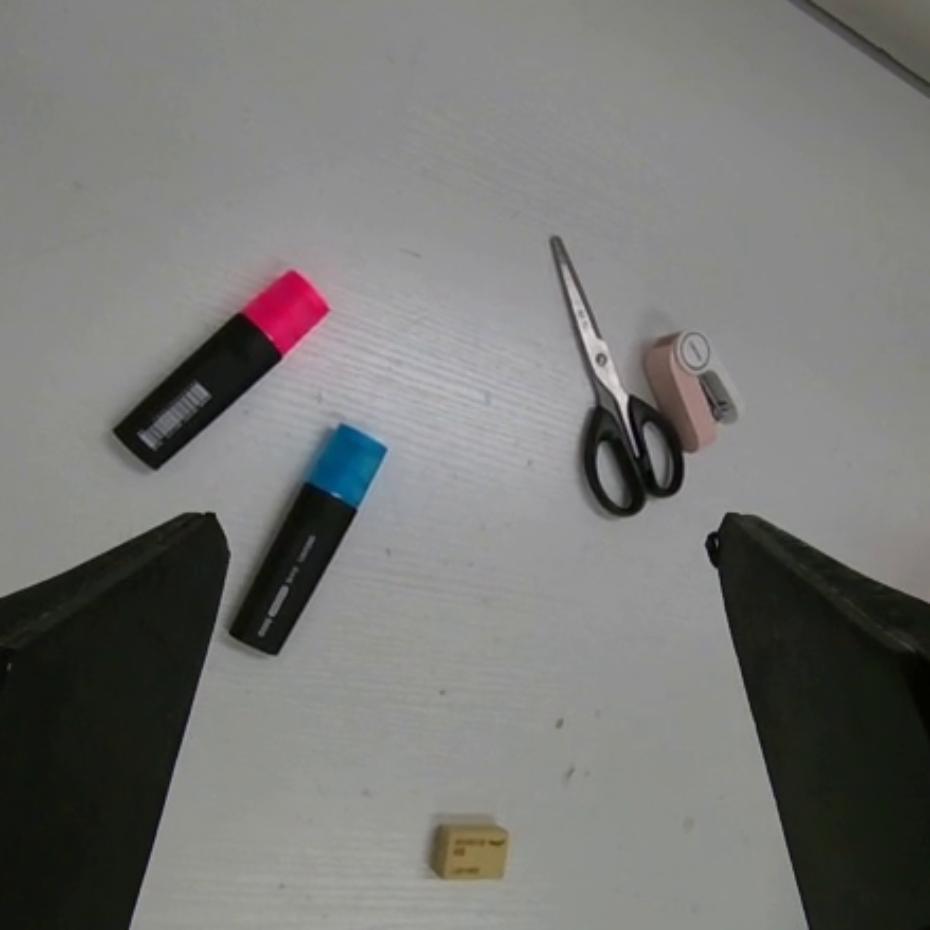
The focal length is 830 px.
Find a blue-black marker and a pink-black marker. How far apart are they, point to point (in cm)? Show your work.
Blue-black marker: at (329, 501), depth ≈ 36.5 cm
Pink-black marker: at (253, 342), depth ≈ 35.5 cm
Difference across the image ≈ 7.5 cm
Depth difference = 36.5 - 35.5 = 1.0 cm
Total distance = sqrt(difference across the image^2 + depth difference^2) = sqrt(7.5^2 + 1.0^2) = 7.6 cm
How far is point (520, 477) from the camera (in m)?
0.43
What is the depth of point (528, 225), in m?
0.45
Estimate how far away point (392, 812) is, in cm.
38.3
